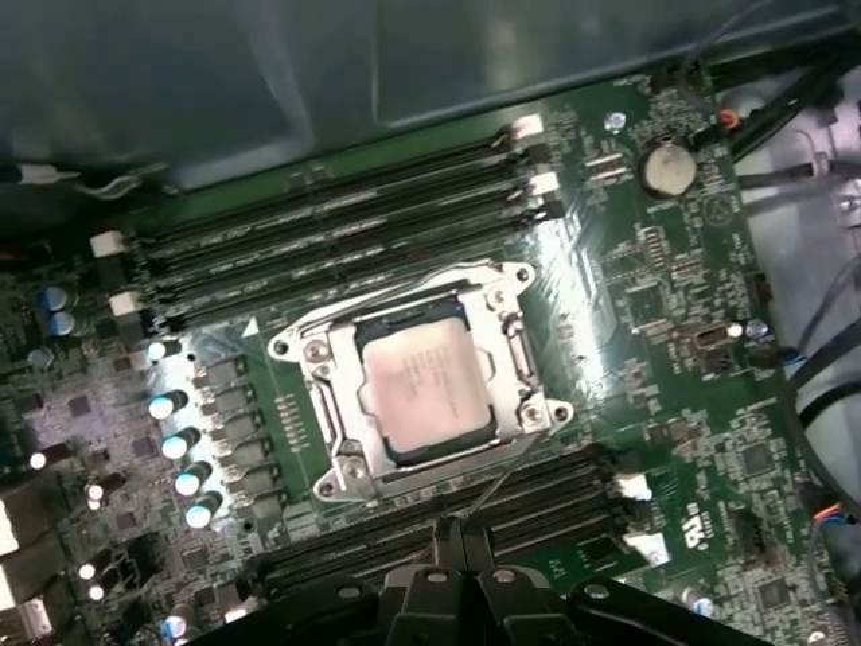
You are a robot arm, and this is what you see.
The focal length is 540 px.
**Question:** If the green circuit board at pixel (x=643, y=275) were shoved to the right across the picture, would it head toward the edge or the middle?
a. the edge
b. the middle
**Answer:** a.

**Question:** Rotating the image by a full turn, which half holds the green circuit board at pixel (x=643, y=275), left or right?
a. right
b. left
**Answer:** a.

